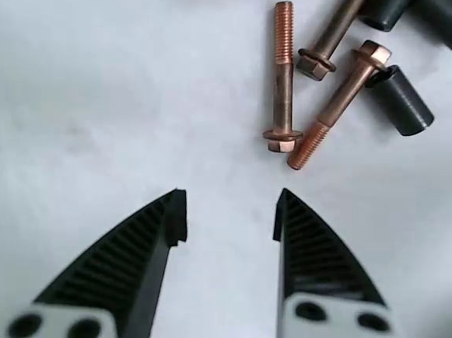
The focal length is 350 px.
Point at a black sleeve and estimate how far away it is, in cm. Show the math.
Pixel: (405, 105)
Edge pixels: (379, 72), (421, 132)
Size in pixels = √((421 − 379)² + (132 − 72)²) = 73 px
Real size ≈ 3.8 cm
Depth = focal length × real size ÷ size in pixels = 350 × 3.8 ÷ 73 = 18.2 cm
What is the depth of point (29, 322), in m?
0.073
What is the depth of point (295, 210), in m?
0.118
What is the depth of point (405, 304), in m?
0.225
